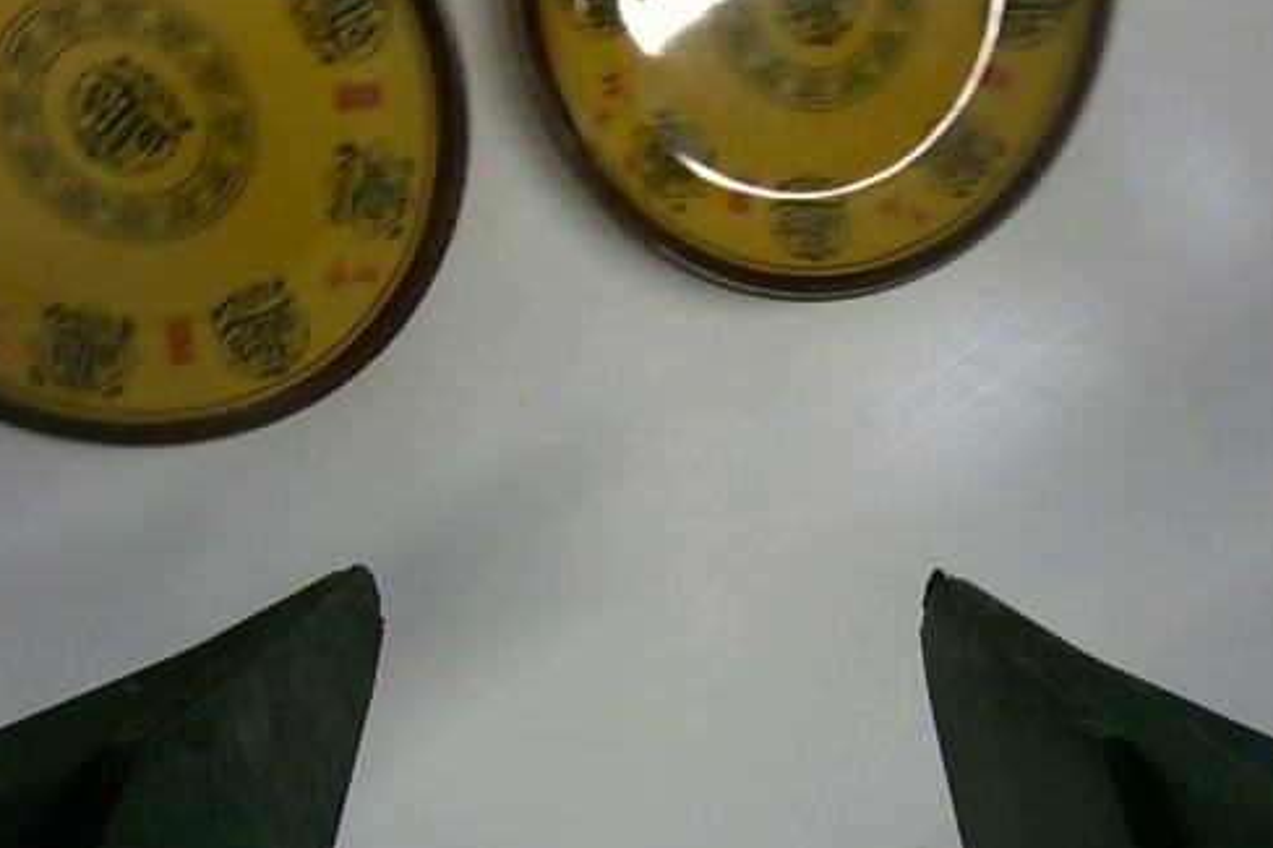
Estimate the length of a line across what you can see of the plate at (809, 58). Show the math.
Physical span ≈ 14.4 cm
Opposite edges: (530, 70), (1094, 70)
Span in pixels = 1094 - 530 = 564 px
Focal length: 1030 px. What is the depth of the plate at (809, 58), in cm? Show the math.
Distance from the camera = focal length * physical span / span in pixels = 1030 * 14.4 / 564 = 26.3 cm
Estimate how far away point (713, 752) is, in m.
0.320
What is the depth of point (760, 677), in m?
0.315
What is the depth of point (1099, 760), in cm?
8.6
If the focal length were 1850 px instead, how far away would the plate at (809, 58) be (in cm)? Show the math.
Distance from the camera = focal length * physical span / span in pixels = 1850 * 14.4 / 564 = 47.2 cm
